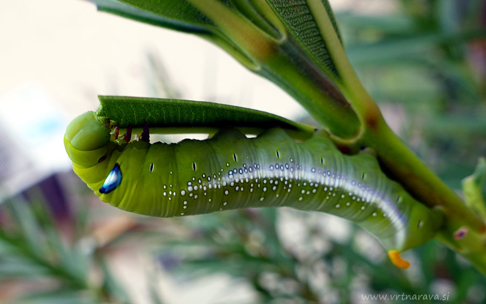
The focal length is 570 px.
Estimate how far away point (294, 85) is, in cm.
11.5
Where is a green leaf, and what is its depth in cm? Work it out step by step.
Pixel: (191, 115)
Edges: (99, 107), (313, 128)
Span in the image = √((313 − 99)² + (128 − 107)²) = 215 px
True span ≈ 4.3 cm
Depth = focal length × true span ÷ span in the image = 570 × 4.3 ÷ 215 = 11.4 cm
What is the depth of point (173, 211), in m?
0.135
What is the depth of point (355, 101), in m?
0.117
